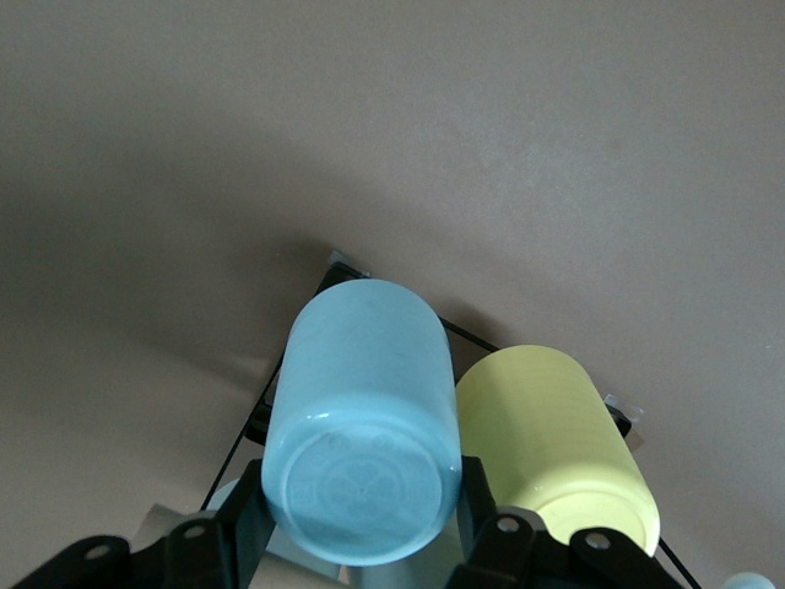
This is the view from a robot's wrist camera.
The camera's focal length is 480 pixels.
the smooth light blue cup @ (361, 466) width, estimated - 5.9 cm
line length the smooth light blue cup @ (361, 466) to the yellow cup @ (537, 423) - 8.1 cm
the smooth light blue cup @ (361, 466) long side - 10.5 cm
which farther the yellow cup @ (537, 423) or the smooth light blue cup @ (361, 466) - the yellow cup
